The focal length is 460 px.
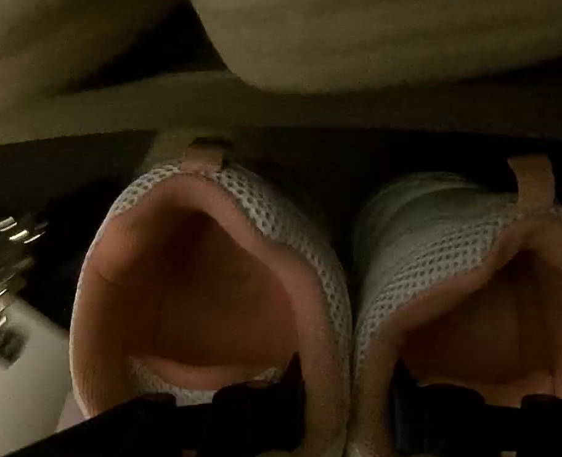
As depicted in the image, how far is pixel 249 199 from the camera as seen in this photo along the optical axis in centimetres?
10.7

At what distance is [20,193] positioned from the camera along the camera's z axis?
27.6 centimetres

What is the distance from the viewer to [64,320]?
1.046ft

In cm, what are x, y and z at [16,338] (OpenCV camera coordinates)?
(-18.4, 7.0, 27.1)

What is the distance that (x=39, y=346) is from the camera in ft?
0.96

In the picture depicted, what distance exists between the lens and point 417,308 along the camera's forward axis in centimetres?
10.1

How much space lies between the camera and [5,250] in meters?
0.27

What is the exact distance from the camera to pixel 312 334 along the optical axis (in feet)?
0.34

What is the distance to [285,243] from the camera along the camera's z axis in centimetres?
10.7

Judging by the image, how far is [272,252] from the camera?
0.11 m
